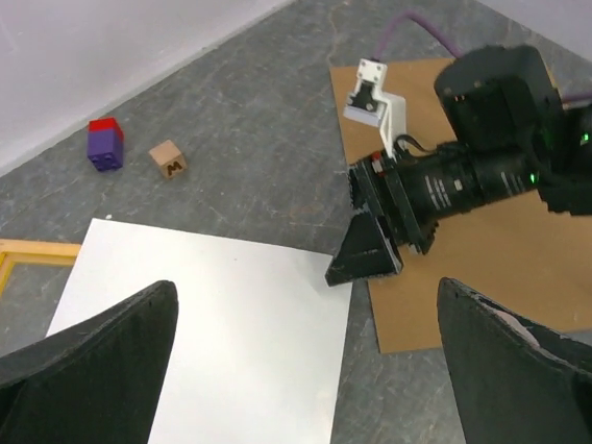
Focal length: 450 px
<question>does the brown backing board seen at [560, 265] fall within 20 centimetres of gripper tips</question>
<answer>no</answer>
